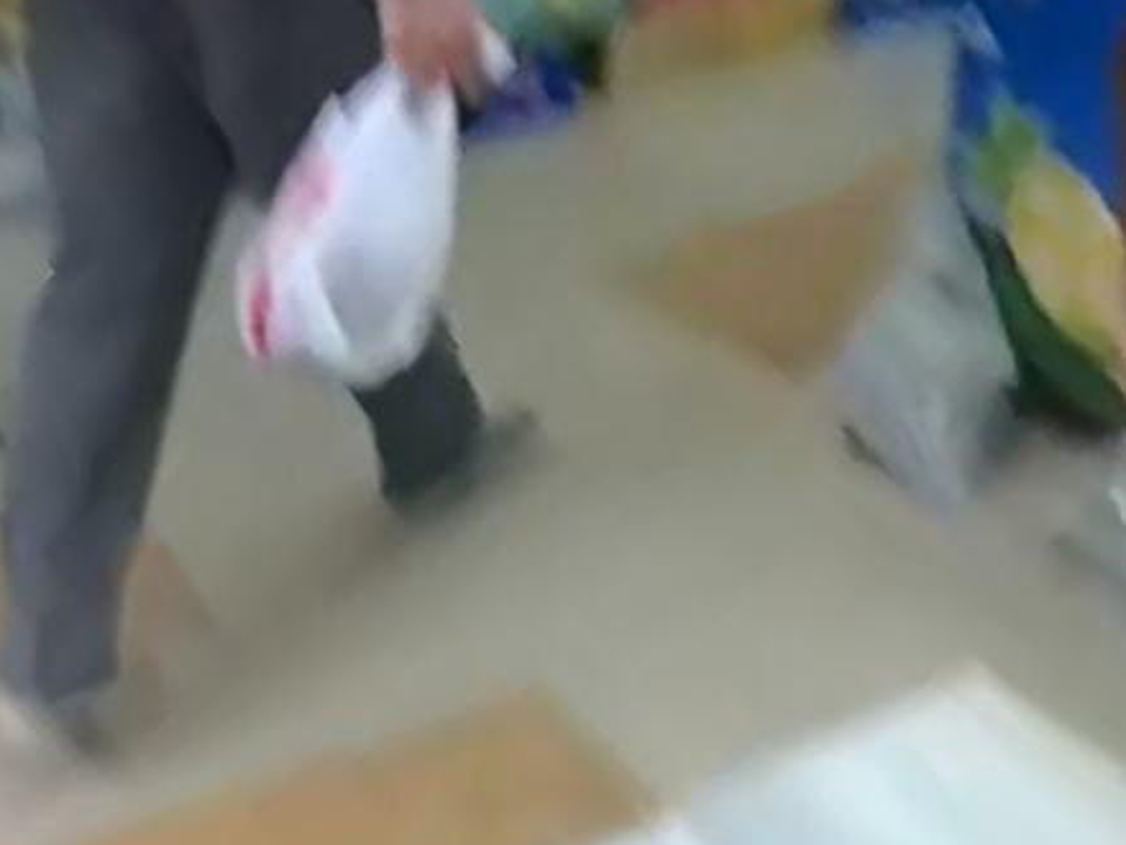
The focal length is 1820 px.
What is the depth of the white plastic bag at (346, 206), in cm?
159.3
